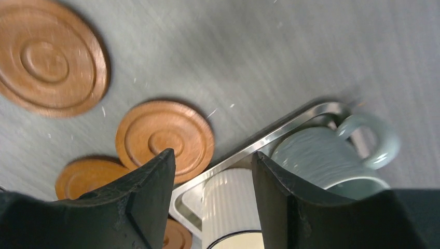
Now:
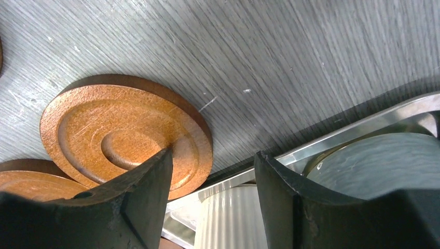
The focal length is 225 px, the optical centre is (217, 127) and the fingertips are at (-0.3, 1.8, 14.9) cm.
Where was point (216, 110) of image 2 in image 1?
[216, 117]
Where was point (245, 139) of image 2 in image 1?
[232, 135]
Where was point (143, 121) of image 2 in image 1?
[175, 124]
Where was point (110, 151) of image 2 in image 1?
[152, 145]
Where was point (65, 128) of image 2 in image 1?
[129, 130]
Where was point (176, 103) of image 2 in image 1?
[194, 113]
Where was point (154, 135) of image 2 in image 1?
[179, 133]
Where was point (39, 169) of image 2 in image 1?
[105, 159]
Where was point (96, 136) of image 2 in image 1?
[146, 134]
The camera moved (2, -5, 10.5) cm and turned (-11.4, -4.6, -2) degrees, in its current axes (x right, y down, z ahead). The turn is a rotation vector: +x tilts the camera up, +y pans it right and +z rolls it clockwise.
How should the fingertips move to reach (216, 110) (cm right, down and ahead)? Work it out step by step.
Match in image 1: (216, 117)
Lens distortion: small
Without the rotation = (216, 117) rotated by (11.4, 4.6, 2) degrees = (236, 71)
Parallax in y = 71 - 110 = -39 px
Pixels from centre = 71 - 127 = -56 px
Depth = (focal length * move down - pixels from centre * move ahead) / parallax = (225 * (-5) - (-56) * 10.5) / (-39) = (-1125 - (-588)) / (-39) = -537 / (-39) = 13.8 cm
Right of the camera = (x - centre x) * depth / focal length = (216 - 217) * 13.8 / 225 = -0.1 cm
Down from the camera = (y - centre y) * depth / focal length = (110 - 127) * 13.8 / 225 = -1.0 cm
Offset = (right, down, depth) - fingertips = (-0.1, -1.0, 13.8) - (-0.3, 1.8, 14.9) = (0.2, -2.8, -1.1) cm
Between the fingers? no
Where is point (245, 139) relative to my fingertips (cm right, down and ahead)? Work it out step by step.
Match in image 1: (232, 135)
Lens distortion: small
Without the rotation = (232, 135) rotated by (11.4, 4.6, 2) degrees = (251, 91)
Parallax in y = 91 - 139 = -48 px
Pixels from centre = 91 - 127 = -36 px
Depth = (focal length * move down - pixels from centre * move ahead) / parallax = (225 * (-5) - (-36) * 10.5) / (-48) = (-1125 - (-378)) / (-48) = -747 / (-48) = 15.6 cm
Right of the camera = (x - centre x) * depth / focal length = (245 - 217) * 15.6 / 225 = 1.9 cm
Down from the camera = (y - centre y) * depth / focal length = (139 - 127) * 15.6 / 225 = 0.8 cm
Offset = (right, down, depth) - fingertips = (1.9, 0.8, 15.6) - (-0.3, 1.8, 14.9) = (2.2, -1.0, 0.7) cm
Between the fingers? maybe
